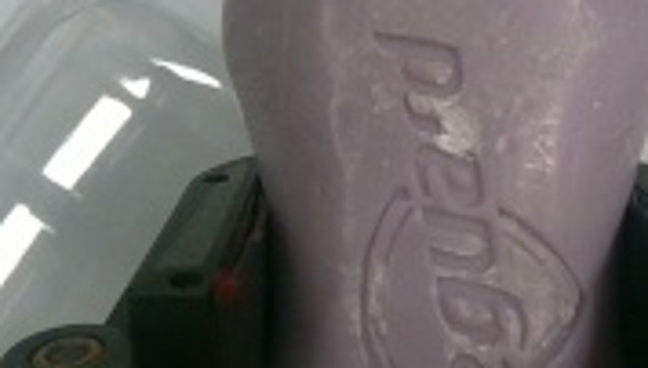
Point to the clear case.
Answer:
[30, 213]

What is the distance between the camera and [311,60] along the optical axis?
74 millimetres

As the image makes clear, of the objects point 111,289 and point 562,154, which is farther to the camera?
point 111,289

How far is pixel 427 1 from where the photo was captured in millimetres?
73

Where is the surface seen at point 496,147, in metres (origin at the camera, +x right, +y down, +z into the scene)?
(0.016, -0.003, 0.071)

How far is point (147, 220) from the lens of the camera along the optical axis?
0.179 metres

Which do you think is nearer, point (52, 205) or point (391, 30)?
point (391, 30)

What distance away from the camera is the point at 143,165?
0.181 meters

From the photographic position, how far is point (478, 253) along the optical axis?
71 mm

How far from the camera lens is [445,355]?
0.070 m

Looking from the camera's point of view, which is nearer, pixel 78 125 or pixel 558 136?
pixel 558 136

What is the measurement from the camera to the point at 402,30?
0.238 ft

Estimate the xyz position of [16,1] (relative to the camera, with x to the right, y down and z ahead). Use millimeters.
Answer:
(-71, -42, 187)

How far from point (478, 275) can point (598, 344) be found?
0.015 m

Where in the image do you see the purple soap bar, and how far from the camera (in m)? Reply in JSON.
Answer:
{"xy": [449, 213], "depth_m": 0.071}

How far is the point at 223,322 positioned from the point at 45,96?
13.1cm

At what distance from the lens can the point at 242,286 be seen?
0.074 m
